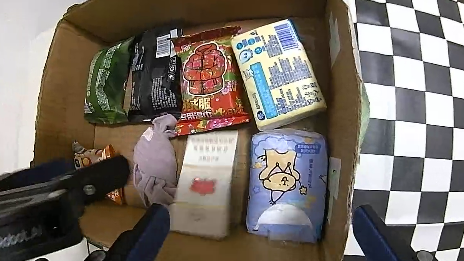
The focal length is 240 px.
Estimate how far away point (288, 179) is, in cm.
20.9
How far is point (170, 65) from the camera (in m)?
0.256
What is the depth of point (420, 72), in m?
0.225
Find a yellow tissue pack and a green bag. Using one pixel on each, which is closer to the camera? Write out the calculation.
Yellow tissue pack: pixel (281, 86), depth ≈ 19.6 cm
Green bag: pixel (109, 69), depth ≈ 24.5 cm
Compare the depths: 19.6 < 24.5
Answer: yellow tissue pack
